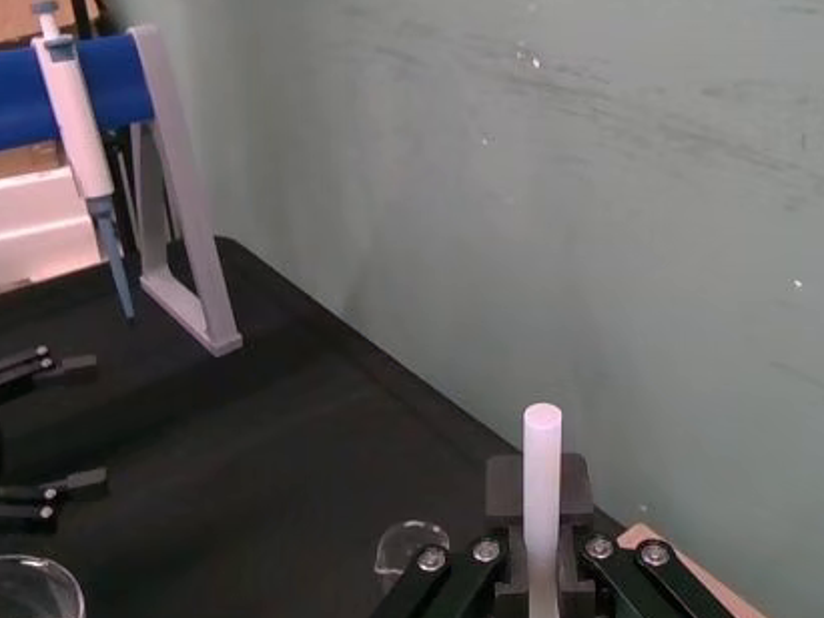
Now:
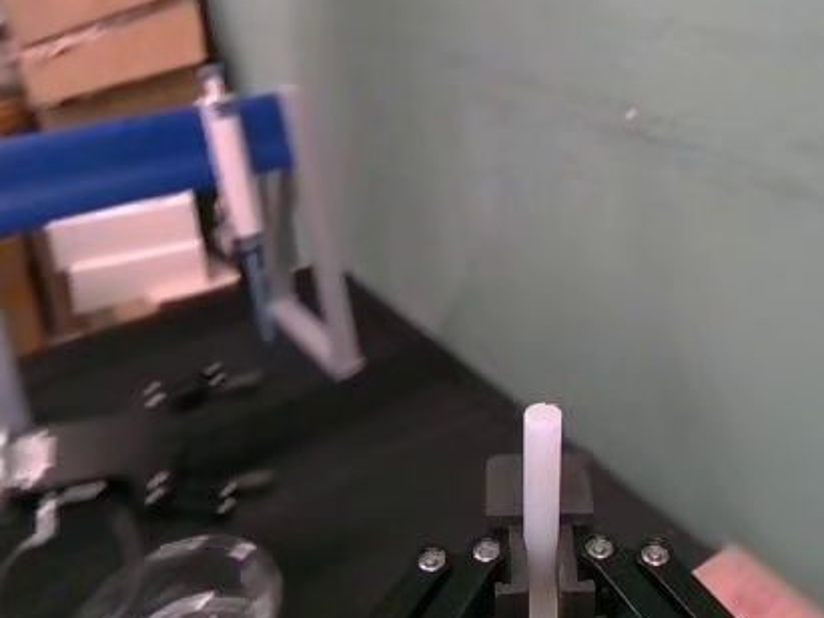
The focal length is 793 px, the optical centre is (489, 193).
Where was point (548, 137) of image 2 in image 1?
[451, 92]
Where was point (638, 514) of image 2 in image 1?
hidden
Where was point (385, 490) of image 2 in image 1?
[259, 479]
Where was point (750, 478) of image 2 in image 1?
[665, 445]
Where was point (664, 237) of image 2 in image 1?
[573, 195]
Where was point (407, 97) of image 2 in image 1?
[304, 54]
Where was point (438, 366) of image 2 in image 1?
[326, 338]
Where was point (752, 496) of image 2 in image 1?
[667, 463]
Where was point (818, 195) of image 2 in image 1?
[732, 144]
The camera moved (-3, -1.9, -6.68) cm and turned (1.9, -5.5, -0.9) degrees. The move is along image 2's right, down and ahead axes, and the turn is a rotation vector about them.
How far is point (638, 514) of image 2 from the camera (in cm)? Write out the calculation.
Same point in image 1: hidden, so can't triangulate
Estimated depth ≈ 59.7 cm
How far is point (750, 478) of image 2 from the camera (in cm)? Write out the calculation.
Same point in image 1: (665, 445)
Lens distortion: small
With the camera's turn undone = (665, 445) rotated by (-1.9, 5.5, 0.9) degrees = (745, 485)
Parallax in y = 485 - 478 = 7 px, too small to triangulate
Estimated depth ≈ 90.2 cm
